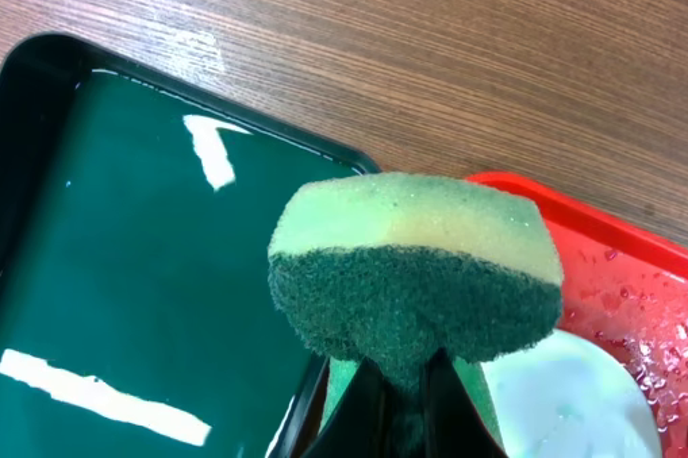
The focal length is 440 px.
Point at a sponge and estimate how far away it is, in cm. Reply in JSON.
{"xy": [415, 266], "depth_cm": 7.6}
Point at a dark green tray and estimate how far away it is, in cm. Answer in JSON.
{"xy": [145, 362], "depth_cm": 24.7}
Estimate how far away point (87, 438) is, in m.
0.25
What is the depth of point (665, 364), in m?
0.28
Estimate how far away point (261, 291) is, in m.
0.25
